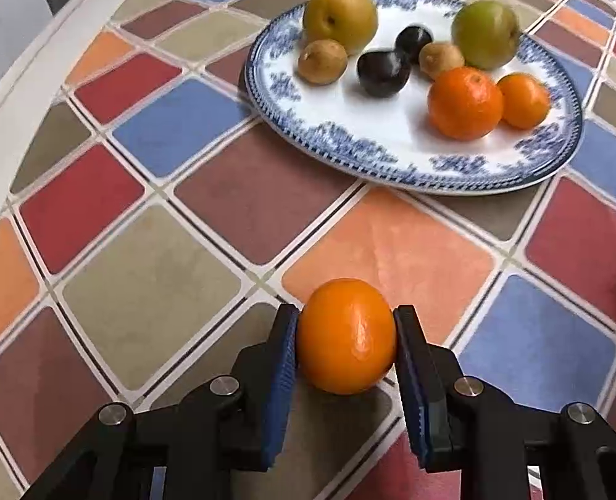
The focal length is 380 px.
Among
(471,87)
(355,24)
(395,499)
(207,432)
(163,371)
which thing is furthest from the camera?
(355,24)

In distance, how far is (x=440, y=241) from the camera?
16.0 cm

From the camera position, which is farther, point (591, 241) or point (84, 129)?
point (84, 129)

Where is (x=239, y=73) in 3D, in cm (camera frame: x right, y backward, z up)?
(-4.7, -22.6, 11.4)

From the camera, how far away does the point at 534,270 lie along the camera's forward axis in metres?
0.15

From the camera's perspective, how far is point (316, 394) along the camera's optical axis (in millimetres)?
132

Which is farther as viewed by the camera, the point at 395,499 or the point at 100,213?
the point at 100,213

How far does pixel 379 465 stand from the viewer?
0.12 m

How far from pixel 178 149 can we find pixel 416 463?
7.38 inches

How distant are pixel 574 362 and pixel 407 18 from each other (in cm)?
26.4

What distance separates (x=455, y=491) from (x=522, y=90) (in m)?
0.20

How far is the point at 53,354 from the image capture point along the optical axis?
0.14m

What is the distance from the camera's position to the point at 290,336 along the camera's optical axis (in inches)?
4.08

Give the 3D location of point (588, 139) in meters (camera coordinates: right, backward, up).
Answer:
(0.181, -0.189, 0.069)

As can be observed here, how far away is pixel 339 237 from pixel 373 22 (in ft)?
0.47

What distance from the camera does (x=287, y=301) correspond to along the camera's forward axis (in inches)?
5.94

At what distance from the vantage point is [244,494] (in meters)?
0.12

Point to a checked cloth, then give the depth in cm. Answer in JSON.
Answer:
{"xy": [202, 233], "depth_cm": 16.8}
